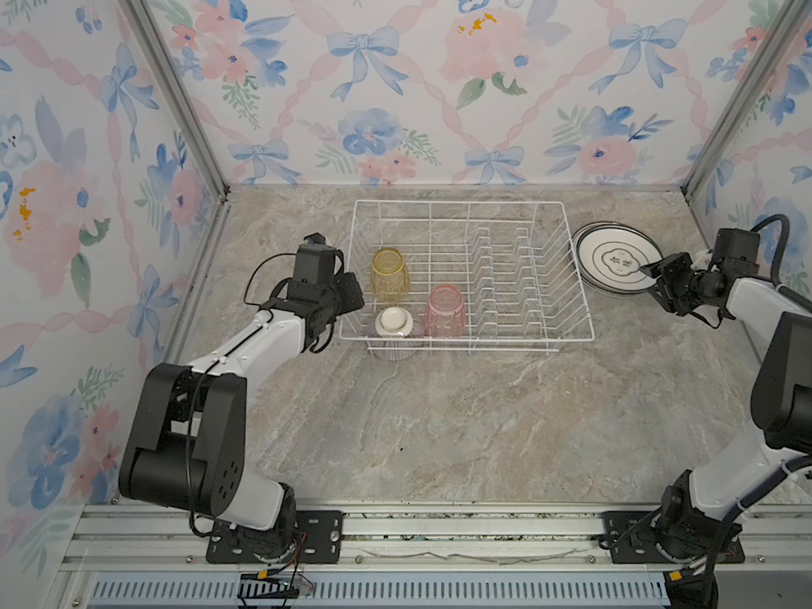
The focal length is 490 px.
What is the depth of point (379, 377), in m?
0.92
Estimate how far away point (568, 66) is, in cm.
101.5
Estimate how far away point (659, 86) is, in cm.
104.9
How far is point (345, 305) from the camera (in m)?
0.85
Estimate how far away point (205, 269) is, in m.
1.10
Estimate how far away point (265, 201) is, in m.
1.21
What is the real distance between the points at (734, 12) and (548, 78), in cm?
35.6
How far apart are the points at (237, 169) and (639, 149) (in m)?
0.98
